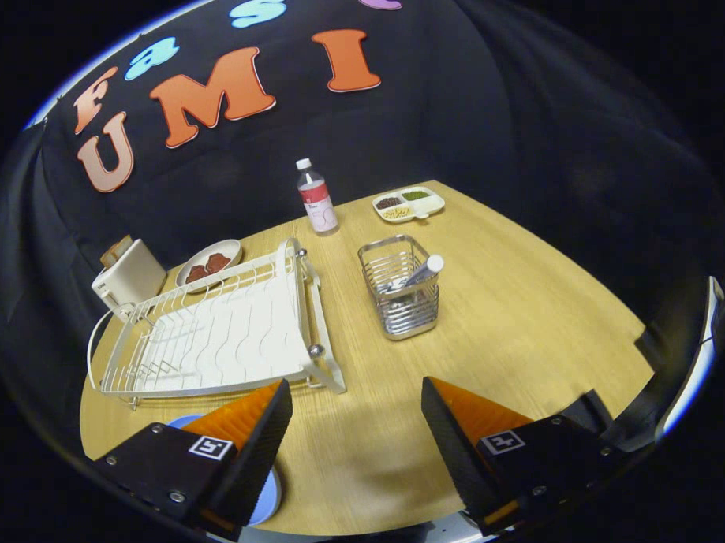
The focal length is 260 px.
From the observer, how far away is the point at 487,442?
62 millimetres

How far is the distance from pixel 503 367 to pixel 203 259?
2.314 feet

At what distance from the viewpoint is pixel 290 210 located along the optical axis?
740mm

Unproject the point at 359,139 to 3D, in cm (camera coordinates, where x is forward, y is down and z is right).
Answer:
(64.9, -43.5, -0.5)

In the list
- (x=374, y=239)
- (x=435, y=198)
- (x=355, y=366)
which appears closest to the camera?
(x=355, y=366)

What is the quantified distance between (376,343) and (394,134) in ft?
2.211

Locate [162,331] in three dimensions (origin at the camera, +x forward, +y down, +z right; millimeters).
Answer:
(394, 136, -405)

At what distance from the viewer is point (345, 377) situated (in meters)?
0.261

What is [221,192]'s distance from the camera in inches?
25.47

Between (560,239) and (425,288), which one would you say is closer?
(425,288)

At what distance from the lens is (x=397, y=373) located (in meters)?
0.250

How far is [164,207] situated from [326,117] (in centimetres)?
58.2

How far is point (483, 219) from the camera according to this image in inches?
19.29

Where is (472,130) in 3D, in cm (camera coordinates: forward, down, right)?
(66.0, -52.4, 35.8)

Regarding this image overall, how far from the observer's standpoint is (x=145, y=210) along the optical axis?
594mm

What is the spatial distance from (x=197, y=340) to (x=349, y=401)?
295 millimetres

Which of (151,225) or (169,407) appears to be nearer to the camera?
(169,407)

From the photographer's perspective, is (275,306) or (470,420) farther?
(275,306)

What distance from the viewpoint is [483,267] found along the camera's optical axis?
1.204 feet

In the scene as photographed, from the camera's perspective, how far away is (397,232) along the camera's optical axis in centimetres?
51.7

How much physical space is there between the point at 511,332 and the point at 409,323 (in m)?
0.122

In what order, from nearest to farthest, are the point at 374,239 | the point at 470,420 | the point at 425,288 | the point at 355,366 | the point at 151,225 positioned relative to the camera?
the point at 470,420 < the point at 425,288 < the point at 355,366 < the point at 374,239 < the point at 151,225

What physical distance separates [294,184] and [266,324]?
50.9cm
